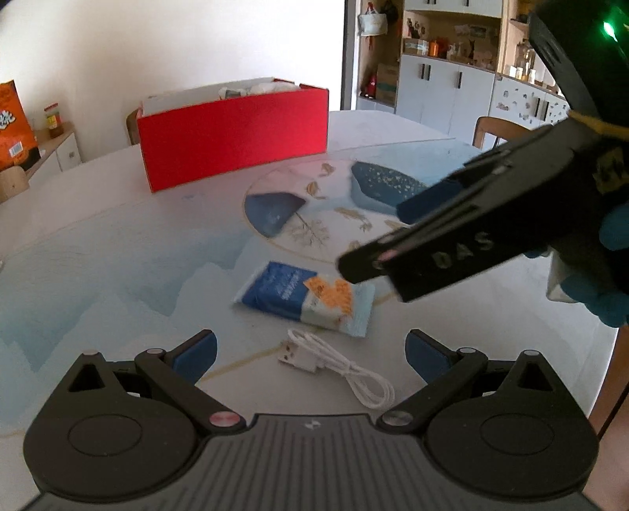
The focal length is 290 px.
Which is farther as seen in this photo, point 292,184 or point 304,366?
point 292,184

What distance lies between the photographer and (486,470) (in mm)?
37

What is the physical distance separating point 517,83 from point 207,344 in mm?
2276

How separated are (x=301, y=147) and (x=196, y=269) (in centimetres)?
27.3

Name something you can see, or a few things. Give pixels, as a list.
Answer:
- white USB cable (334, 365)

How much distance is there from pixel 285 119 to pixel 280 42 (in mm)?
1025

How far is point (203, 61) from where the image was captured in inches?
37.32

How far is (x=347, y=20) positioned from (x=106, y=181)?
10.251ft

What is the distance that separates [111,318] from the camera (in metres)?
0.19

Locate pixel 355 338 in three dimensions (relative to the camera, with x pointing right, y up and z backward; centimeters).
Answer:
(3.0, -5.1, -19.3)

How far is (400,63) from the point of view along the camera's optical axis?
2.16 m

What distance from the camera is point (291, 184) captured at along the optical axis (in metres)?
0.36

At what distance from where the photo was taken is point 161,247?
263mm

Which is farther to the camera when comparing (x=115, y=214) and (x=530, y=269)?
(x=115, y=214)

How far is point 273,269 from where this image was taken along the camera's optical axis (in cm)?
22.1

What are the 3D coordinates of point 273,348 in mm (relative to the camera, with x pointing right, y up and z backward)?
(-25, -56, -185)

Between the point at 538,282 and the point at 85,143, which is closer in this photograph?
the point at 538,282

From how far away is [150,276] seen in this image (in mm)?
232
